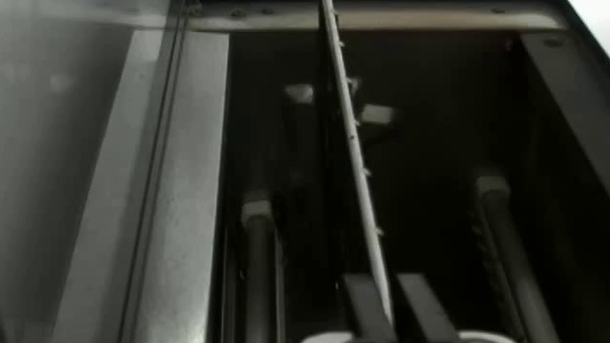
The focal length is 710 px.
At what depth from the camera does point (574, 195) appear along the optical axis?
27.8cm

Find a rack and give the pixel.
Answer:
(353, 122)

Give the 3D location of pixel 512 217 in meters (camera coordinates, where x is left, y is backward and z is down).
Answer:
(-0.104, -0.365, 0.024)

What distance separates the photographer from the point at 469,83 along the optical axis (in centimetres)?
35.2

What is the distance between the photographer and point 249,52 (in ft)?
1.037

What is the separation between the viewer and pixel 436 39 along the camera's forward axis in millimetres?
339

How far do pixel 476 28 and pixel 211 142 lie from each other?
0.479 ft

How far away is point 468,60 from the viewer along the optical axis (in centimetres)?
34.5

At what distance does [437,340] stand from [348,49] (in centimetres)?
22.9

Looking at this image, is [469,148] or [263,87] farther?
[469,148]

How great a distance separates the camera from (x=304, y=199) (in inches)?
14.07

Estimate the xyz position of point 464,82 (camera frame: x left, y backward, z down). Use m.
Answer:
(-0.076, -0.352, -0.042)

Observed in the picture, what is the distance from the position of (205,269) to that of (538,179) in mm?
174

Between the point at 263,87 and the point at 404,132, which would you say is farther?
the point at 404,132

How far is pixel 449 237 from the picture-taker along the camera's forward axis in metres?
0.411

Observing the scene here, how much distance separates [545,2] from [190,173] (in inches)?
7.86

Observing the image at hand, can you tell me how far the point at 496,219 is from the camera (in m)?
0.365

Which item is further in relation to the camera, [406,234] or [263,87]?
[406,234]
